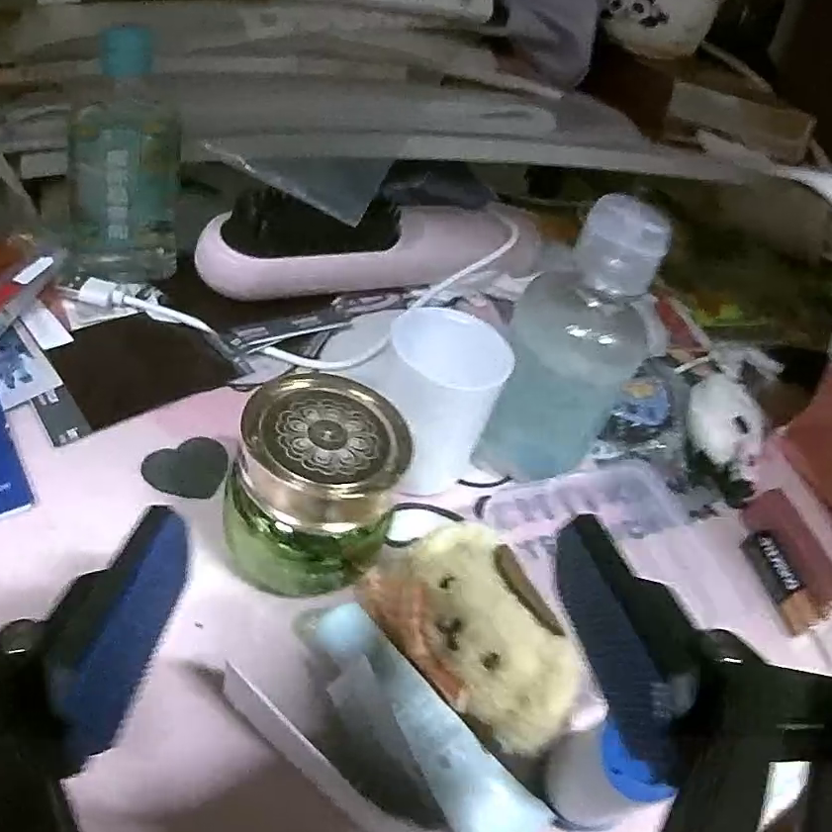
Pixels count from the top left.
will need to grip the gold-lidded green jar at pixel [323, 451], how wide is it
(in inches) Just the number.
1.5
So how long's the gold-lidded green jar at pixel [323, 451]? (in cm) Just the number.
6.1
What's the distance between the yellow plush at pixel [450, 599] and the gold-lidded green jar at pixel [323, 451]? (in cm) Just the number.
5.1
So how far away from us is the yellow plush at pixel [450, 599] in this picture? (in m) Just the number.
0.148
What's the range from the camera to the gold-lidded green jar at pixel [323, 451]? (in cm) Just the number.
14.6
